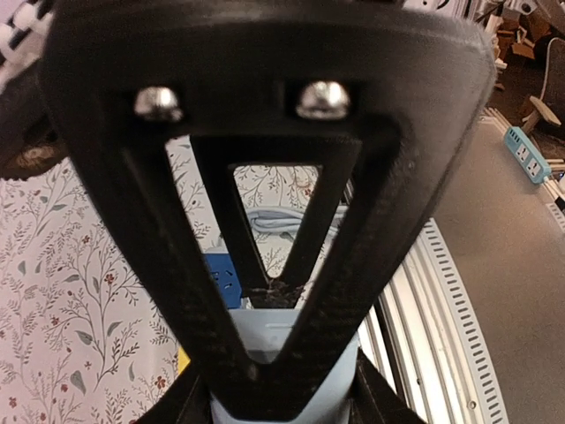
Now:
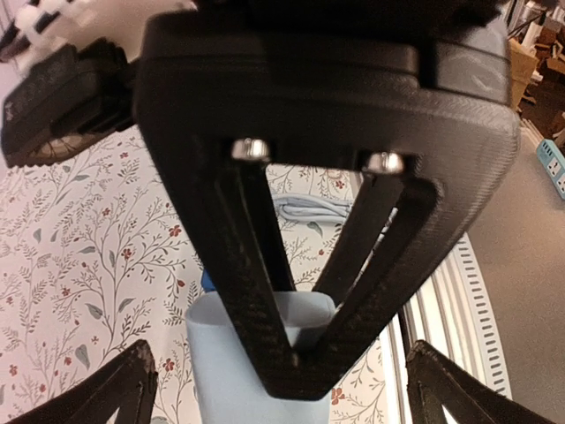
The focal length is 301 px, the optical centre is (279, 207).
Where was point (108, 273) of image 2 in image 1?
[93, 299]
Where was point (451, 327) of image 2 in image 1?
[429, 320]
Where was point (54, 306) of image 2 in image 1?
[45, 336]
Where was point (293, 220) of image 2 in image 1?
[266, 232]
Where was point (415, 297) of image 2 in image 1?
[392, 299]
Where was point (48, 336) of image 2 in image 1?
[42, 365]
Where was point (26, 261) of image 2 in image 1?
[13, 294]
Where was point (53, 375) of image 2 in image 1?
[52, 403]
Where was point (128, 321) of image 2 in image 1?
[117, 344]
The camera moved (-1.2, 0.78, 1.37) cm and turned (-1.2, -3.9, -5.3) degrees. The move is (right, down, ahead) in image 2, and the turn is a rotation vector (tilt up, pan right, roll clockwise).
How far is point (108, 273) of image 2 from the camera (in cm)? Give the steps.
In image 1: (93, 299)
Lens distortion: too large to triangulate
Depth ≈ 35.1 cm
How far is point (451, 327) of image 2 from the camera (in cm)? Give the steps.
In image 1: (429, 320)
Lens distortion: too large to triangulate
Depth ≈ 31.6 cm
